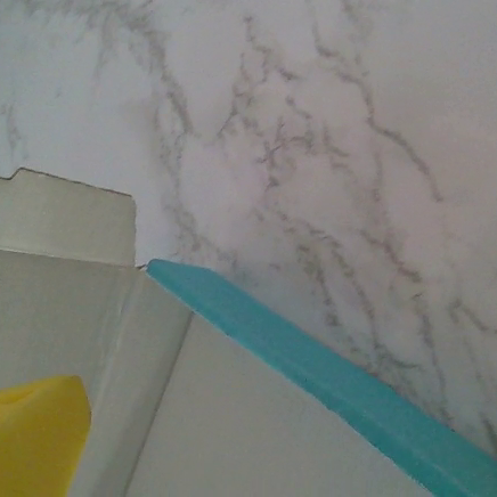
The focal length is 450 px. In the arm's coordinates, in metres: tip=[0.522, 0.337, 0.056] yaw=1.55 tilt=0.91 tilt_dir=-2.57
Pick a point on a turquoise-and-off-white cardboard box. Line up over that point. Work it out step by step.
Turquoise-and-off-white cardboard box: pixel (219, 402)
Where the gripper would land: (340, 396)
Error right in the image ≈ -0.067 m
Error up in the image ≈ -0.007 m
Image right, in the arm's axes = (cos(yaw), sin(yaw)) = (cos(1.55), sin(1.55)) = (0.021, 1.000)
Image up, in the arm's axes = (-sin(yaw), cos(yaw)) = (-1.000, 0.021)
Move = error right × image right + error up × image up = -0.067 × (0.021, 1.000) + (-0.007) × (-1.000, 0.021) = (0.006, -0.067) m
Goal = tip + move = (0.522, 0.337) + (0.006, -0.067) = (0.528, 0.270) m
Distance to move = √(0.006² + (-0.067)²) = 0.067 m
Lined up already (within 0.02 m)? 0.067 ≥ 0.02, so no
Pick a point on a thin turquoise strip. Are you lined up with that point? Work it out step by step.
Thin turquoise strip: pixel (453, 467)
Where the gripper would land: (340, 396)
Error right in the image ≈ 0.023 m
Error up in the image ≈ -0.013 m
Image right, in the arm's axes = (cos(yaw), sin(yaw)) = (cos(1.55), sin(1.55)) = (0.021, 1.000)
Image up, in the arm's axes = (-sin(yaw), cos(yaw)) = (-1.000, 0.021)
Move = error right × image right + error up × image up = 0.023 × (0.021, 1.000) + (-0.013) × (-1.000, 0.021) = (0.013, 0.023) m
Goal = tip + move = (0.522, 0.337) + (0.013, 0.023) = (0.535, 0.360) m
Distance to move = √(0.013² + 0.023²) = 0.026 m
Lined up (within 0.02 m)? 0.026 ≥ 0.02, so no
